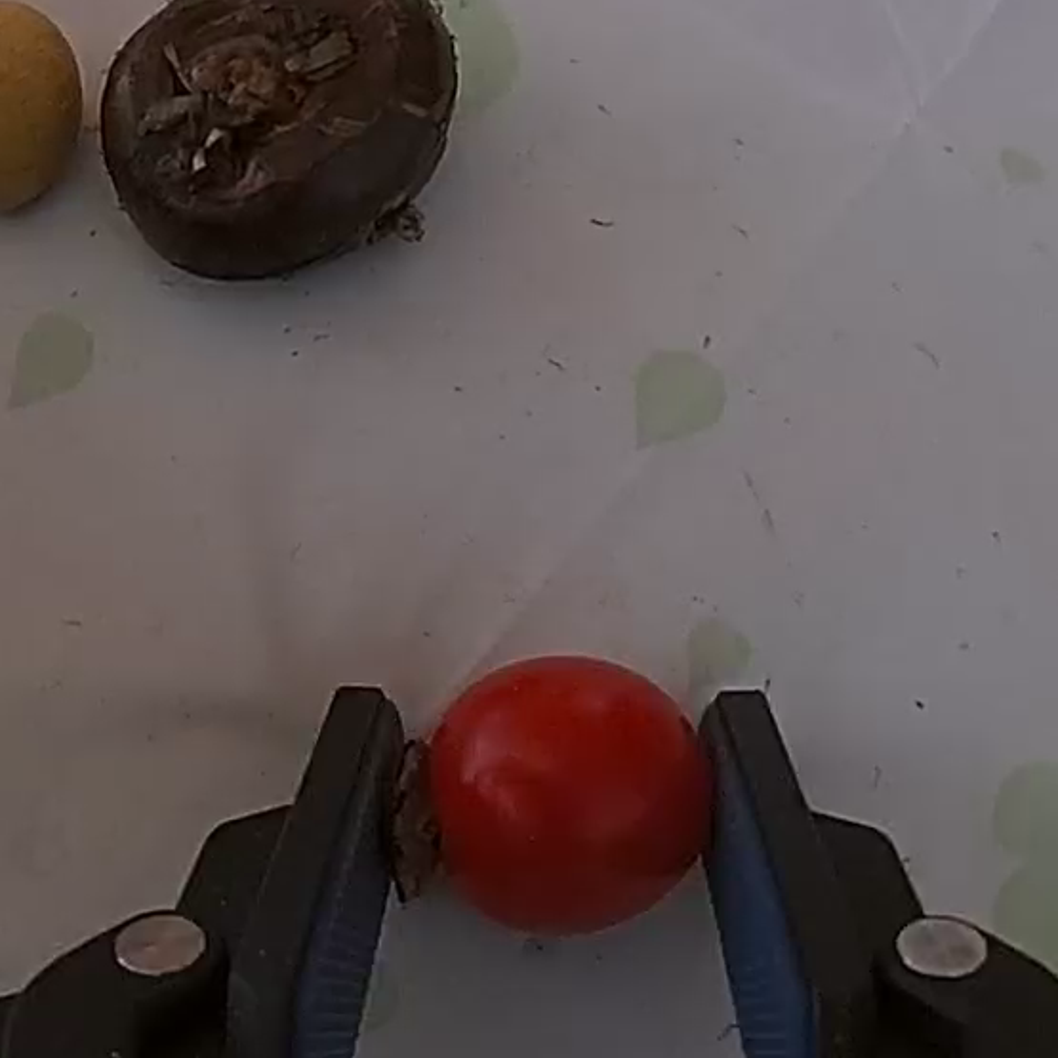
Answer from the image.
If the photo were read like a map with north at the top, which of the dark brown fruit located at column 281, row 109 or the red tomato located at column 567, row 771 would be further south? Answer in JSON.
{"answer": "the red tomato"}
Is it wrong to say that the red tomato located at column 567, row 771 sits left of the dark brown fruit located at column 281, row 109 from the camera's point of view? Answer in JSON.
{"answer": "yes"}
Suppose the red tomato located at column 567, row 771 stays put and the dark brown fruit located at column 281, row 109 gets nudged toward it. Seen from the camera, does the dark brown fruit located at column 281, row 109 slide right or left? Answer in JSON.
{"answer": "right"}
